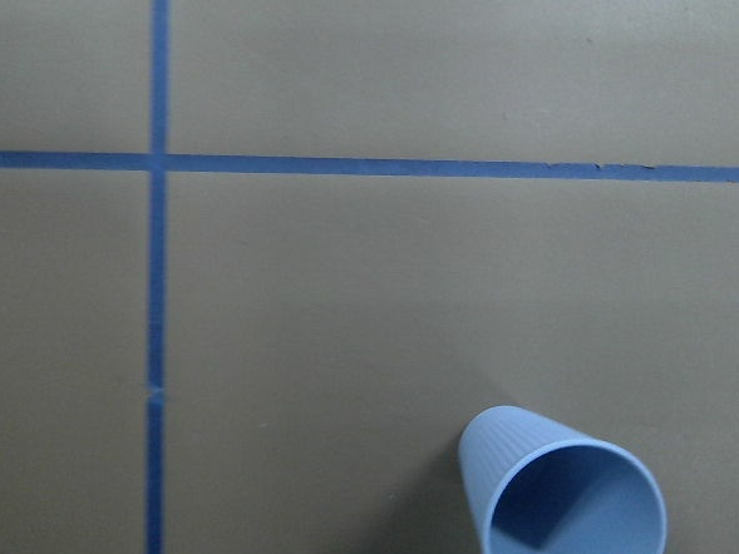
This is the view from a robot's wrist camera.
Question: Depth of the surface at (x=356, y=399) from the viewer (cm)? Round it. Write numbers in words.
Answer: thirty-five centimetres

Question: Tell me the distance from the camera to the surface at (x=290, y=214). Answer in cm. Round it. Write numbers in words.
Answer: thirty-five centimetres

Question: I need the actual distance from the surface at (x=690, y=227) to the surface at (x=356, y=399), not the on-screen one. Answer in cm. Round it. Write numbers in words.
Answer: twenty-four centimetres

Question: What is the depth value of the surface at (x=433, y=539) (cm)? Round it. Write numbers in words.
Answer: thirty-six centimetres

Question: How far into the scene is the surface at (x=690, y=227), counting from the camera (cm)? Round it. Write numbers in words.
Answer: thirty-seven centimetres

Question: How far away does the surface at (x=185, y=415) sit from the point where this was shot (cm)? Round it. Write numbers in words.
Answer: thirty-five centimetres

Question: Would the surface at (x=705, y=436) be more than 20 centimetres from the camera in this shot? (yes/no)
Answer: yes

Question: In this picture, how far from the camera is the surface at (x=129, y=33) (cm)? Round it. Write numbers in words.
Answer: thirty-four centimetres

